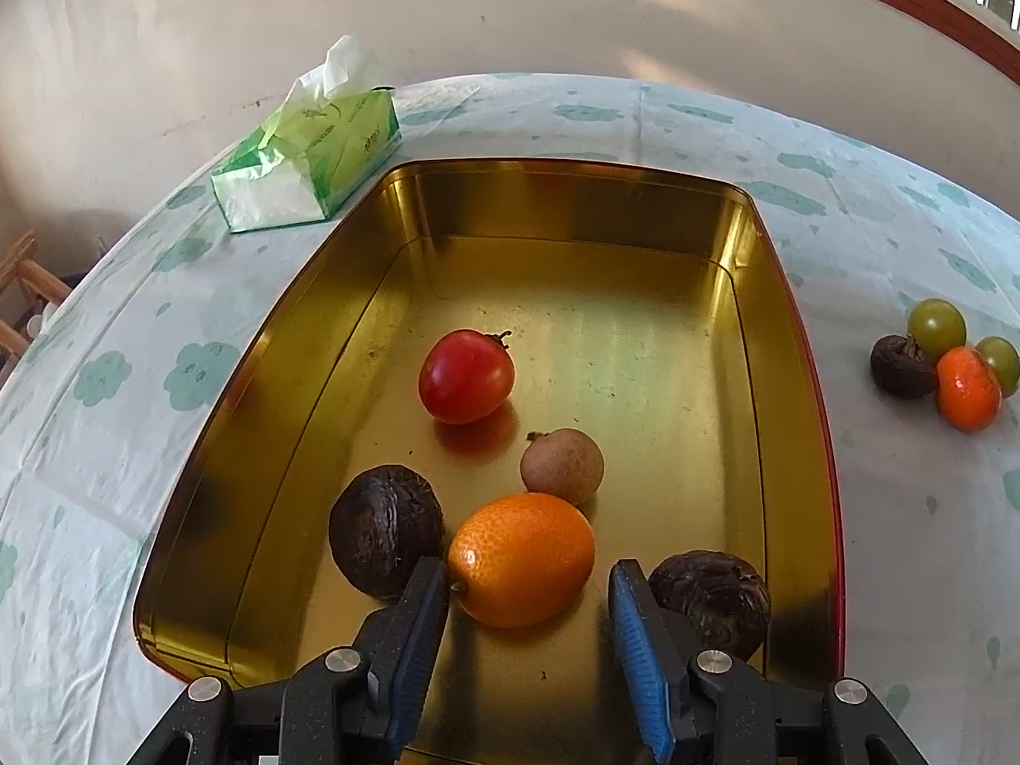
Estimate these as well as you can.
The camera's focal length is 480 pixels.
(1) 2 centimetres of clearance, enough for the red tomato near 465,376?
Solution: no
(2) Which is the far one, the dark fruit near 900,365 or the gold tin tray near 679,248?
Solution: the gold tin tray
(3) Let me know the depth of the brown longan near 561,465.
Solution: approximately 14.5 centimetres
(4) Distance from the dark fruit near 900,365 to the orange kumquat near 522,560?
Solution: approximately 19.1 centimetres
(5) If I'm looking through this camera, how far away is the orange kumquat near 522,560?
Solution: approximately 11.7 centimetres
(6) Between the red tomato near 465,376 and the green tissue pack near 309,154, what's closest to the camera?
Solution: the red tomato
